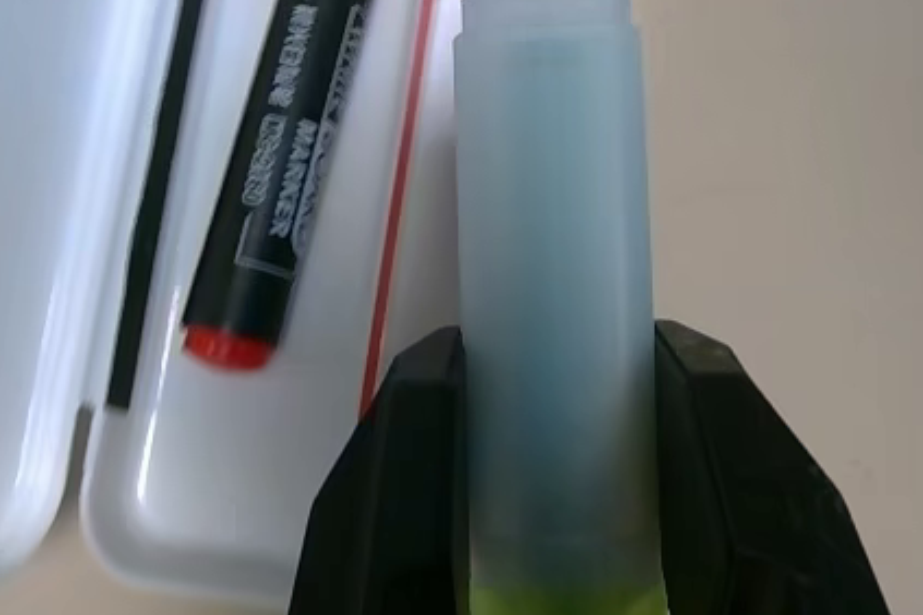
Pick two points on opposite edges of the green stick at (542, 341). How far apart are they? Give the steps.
Physical span ≈ 2.5 cm
Edge pixels: (464, 345), (653, 336)
Apparent span = √((653 − 464)² + (345 − 336)²) = 189 px
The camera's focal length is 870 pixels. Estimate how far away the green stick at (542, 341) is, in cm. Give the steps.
Distance = focal length × physical span / apparent span = 870 × 2.5 / 189 = 11.5 cm
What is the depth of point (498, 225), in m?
0.113
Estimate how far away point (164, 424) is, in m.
0.166
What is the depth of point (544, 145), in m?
0.111
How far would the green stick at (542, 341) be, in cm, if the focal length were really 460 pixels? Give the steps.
Distance = focal length × physical span / apparent span = 460 × 2.5 / 189 = 6.1 cm
